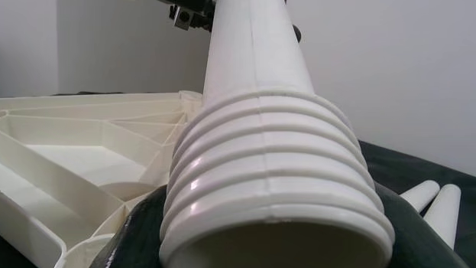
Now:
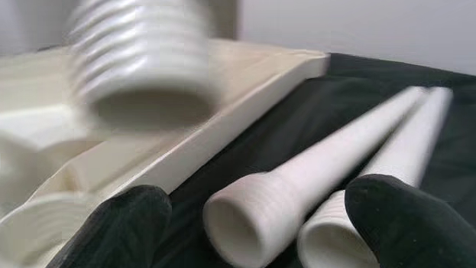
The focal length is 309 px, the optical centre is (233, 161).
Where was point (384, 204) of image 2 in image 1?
on the gripper
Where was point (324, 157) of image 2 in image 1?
hidden
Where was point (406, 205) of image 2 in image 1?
on the gripper
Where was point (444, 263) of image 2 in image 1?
on the gripper
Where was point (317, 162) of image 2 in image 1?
hidden
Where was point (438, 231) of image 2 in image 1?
on the gripper
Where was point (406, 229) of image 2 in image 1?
on the gripper
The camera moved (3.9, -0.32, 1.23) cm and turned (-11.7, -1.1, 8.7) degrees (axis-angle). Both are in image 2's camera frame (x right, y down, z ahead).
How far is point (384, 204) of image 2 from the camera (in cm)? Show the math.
Same point in image 1: it moves with the camera, so can't triangulate
Depth ≈ 8.1 cm
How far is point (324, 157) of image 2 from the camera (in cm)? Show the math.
Same point in image 1: hidden, so can't triangulate
Depth ≈ 20.4 cm
